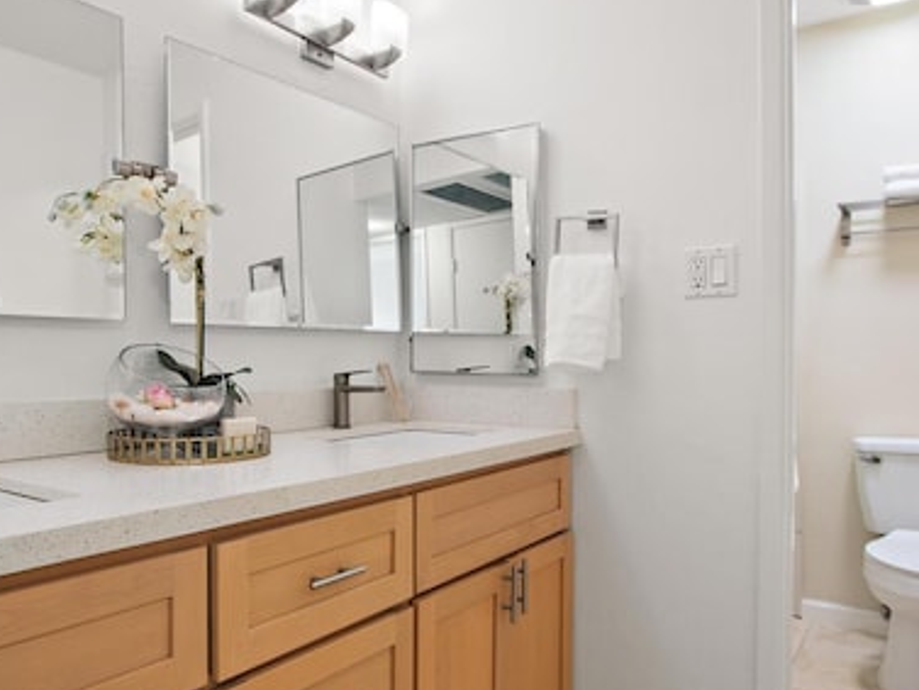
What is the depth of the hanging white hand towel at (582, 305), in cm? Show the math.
Endpoints: (582, 253), (581, 368)
Actual size: about 28.0 cm
Size in pixels = sqrt((582 - 581)^2 + (368 - 253)^2) = 115 px
Focal length: about 730 px
Depth = focal length * actual size / size in pixels = 730 * 28.0 / 115 = 177.7 cm
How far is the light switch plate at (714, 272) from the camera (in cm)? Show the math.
Endpoints: (711, 246), (711, 297)
Actual size: about 12.0 cm
Size in pixels = 297 - 246 = 51 px
Depth = focal length * actual size / size in pixels = 730 * 12.0 / 51 = 171.8 cm
